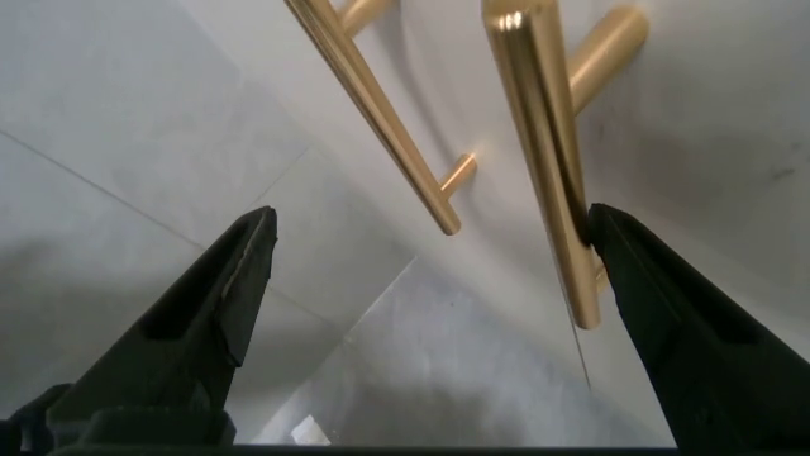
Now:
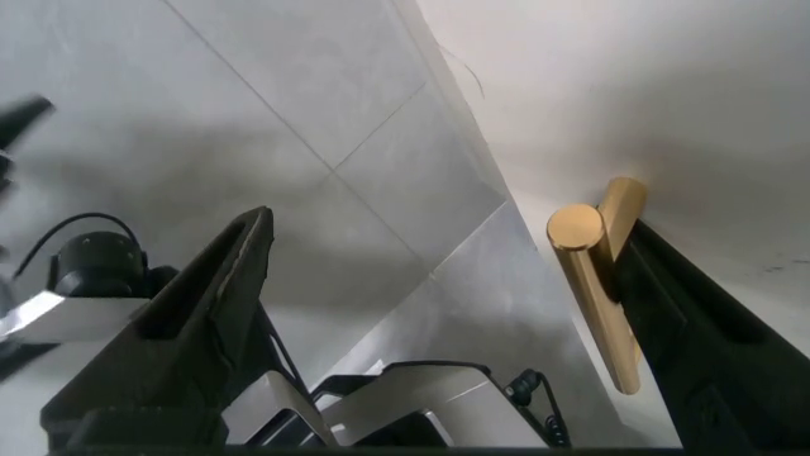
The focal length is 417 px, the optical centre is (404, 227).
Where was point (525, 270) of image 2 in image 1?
[442, 329]
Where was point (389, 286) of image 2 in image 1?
[298, 357]
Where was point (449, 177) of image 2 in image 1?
[350, 241]
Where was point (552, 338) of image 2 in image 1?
[470, 407]
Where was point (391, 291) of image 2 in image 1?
[302, 361]
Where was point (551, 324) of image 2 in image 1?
[469, 390]
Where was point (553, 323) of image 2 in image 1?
[471, 389]
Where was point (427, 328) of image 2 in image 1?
[343, 398]
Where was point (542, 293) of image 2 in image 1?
[459, 355]
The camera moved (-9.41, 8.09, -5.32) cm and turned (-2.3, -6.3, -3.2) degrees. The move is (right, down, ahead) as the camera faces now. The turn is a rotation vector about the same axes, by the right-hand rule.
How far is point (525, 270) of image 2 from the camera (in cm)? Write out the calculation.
Match in image 1: (442, 329)
Lens distortion: small
With the camera's turn undone = (442, 329) rotated by (2.3, 6.3, 3.2) degrees = (483, 316)
Disparity in y = 316 − 270 = 46 px
Pixels from centre = 316 − 227 = 89 px
Depth = (focal length × move down − pixels from centre × move ahead) ÷ disparity = (417 × 8.09 − 89 × (-5.32)) ÷ 46 = (3373.53 − (-473.48)) ÷ 46 = 3847.01 ÷ 46 = 83.6 cm
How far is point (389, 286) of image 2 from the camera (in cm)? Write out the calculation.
Match in image 1: (298, 357)
Lens distortion: small
With the camera's turn undone = (298, 357) rotated by (2.3, 6.3, 3.2) degrees = (340, 332)
Disparity in x = 340 − 389 = -49 px
Pixels from centre = 340 − 404 = -64 px
Depth = (focal length × move right − pixels from centre × move ahead) ÷ disparity = (417 × (-9.41) − (-64) × (-5.32)) ÷ (-49) = (-3923.97 − 340.48) ÷ (-49) = -4264.45 ÷ (-49) = 87.0 cm
